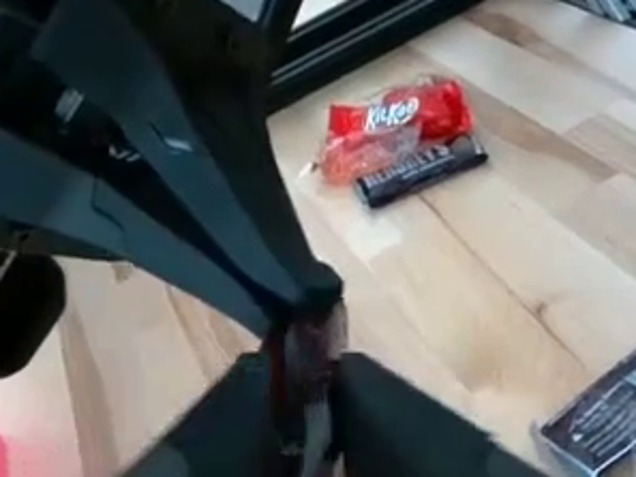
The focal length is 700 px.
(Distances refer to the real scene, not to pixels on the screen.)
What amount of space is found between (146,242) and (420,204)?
275mm

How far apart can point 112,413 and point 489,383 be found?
0.19 m

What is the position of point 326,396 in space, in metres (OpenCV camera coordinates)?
(0.001, 0.025, 0.111)

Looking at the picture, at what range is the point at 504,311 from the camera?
12.80 inches

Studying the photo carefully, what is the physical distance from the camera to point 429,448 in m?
0.07

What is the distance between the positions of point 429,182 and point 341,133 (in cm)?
7.0

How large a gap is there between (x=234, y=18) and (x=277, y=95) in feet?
1.18

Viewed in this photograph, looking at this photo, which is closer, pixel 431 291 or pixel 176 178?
pixel 176 178

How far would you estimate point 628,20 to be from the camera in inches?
18.51

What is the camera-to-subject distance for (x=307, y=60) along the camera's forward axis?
0.53m

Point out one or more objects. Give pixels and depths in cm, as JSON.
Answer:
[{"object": "bar", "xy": [305, 360], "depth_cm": 11.8}]

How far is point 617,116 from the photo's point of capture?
1.318 feet

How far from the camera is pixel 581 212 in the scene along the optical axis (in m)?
0.36

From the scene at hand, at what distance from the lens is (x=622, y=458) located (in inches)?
10.01

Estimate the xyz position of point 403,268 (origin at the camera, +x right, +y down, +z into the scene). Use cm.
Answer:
(4.3, 1.6, 36.5)

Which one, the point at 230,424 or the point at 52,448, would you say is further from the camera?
the point at 52,448

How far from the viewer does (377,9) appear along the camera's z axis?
561mm

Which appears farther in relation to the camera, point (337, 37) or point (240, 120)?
point (337, 37)
